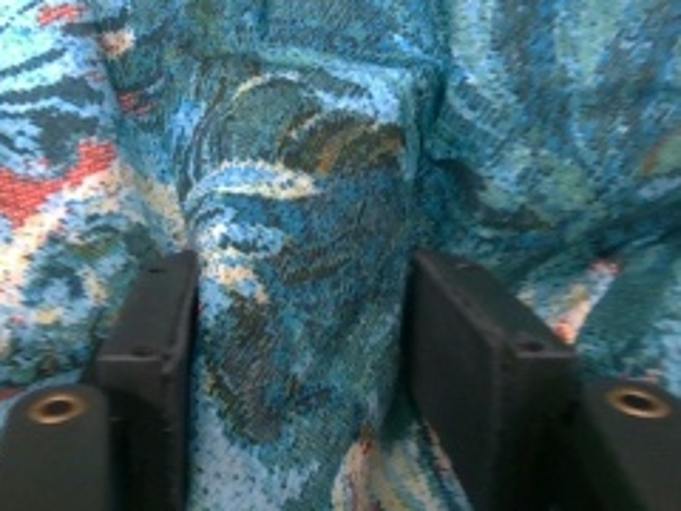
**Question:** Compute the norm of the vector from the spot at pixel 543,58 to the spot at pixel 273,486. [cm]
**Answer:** approx. 7.1 cm

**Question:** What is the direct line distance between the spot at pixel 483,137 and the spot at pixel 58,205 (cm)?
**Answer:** approx. 6.2 cm

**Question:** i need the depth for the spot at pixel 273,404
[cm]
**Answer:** approx. 7.7 cm

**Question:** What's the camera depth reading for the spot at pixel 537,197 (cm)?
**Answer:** approx. 9.5 cm

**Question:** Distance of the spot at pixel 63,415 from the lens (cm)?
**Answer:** approx. 5.9 cm

